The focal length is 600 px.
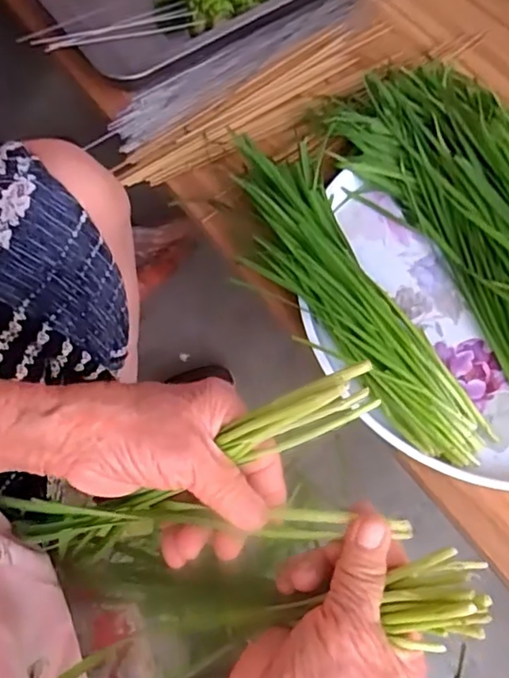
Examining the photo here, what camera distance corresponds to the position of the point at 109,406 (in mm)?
273

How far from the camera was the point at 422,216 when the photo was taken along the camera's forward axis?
0.56 m

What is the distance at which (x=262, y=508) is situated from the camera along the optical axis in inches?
11.72

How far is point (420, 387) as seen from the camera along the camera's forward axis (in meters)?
0.47

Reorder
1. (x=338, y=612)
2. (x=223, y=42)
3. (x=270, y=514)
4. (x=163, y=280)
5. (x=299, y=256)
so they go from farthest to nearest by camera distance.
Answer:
(x=163, y=280), (x=223, y=42), (x=299, y=256), (x=270, y=514), (x=338, y=612)

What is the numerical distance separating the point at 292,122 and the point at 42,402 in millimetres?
444

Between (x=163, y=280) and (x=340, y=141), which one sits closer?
(x=340, y=141)

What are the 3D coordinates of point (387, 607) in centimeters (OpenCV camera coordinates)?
(6.2, 12.5, 27.1)

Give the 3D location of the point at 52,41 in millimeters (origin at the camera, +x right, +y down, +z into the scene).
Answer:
(-195, -287, 595)

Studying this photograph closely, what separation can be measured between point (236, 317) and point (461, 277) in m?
0.40

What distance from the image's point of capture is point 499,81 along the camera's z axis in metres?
0.65

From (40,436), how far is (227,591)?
0.24 meters

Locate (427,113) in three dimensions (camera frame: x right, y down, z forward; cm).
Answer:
(16.1, -20.9, 56.9)

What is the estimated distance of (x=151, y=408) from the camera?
27.9cm

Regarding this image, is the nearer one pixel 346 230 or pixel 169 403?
pixel 169 403

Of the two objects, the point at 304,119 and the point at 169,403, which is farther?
the point at 304,119

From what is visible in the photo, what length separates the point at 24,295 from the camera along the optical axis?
410 mm

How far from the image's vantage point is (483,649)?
0.69 metres

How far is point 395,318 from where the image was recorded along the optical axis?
493 millimetres

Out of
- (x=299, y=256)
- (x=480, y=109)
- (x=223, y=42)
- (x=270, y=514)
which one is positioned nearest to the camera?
(x=270, y=514)

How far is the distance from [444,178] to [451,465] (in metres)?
0.26
